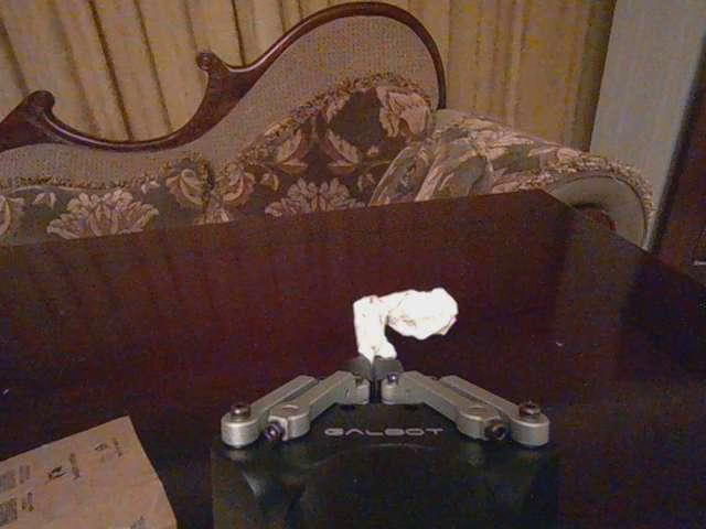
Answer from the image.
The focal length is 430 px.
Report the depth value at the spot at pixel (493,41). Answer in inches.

79.7

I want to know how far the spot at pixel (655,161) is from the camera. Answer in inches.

60.3

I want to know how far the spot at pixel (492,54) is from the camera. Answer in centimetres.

205.5

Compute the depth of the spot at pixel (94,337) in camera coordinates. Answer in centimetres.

28.5

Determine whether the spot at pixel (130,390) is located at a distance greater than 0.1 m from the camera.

Yes.

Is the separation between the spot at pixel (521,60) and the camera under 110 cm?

No.

